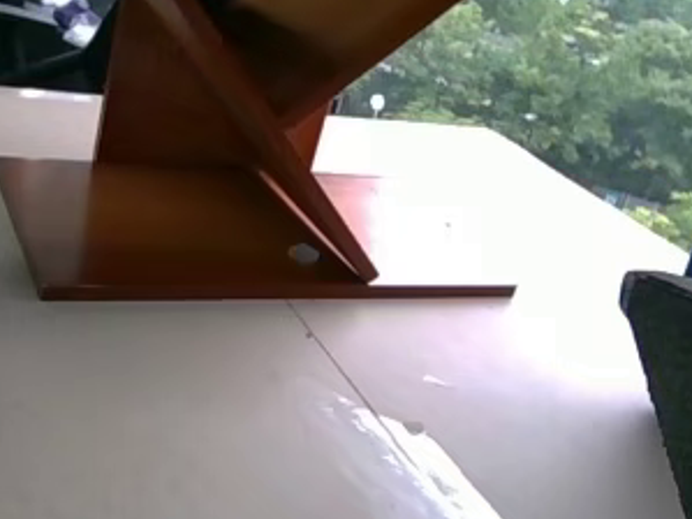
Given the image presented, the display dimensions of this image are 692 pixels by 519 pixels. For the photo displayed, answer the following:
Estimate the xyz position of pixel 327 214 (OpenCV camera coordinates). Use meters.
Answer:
(-0.011, -0.025, 0.499)

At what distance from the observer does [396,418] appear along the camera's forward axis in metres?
0.412

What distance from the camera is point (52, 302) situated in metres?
0.417

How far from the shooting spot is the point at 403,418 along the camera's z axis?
0.414m

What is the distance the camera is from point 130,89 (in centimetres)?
53.5

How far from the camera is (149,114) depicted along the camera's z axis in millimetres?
548

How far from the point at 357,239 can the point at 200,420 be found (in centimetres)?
20.8

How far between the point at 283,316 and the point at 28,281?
128 mm

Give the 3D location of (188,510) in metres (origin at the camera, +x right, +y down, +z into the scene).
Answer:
(-0.056, 0.088, 0.322)

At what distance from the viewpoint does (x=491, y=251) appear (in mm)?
605

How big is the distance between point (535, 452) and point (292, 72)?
0.720ft

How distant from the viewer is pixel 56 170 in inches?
20.70

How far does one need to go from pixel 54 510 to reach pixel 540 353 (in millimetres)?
284

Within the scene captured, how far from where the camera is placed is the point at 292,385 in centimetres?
41.2

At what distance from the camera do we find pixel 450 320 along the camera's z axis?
509 mm

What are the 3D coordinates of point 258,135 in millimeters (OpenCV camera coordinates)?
(-49, -69, 506)

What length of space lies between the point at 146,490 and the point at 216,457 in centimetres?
3.6
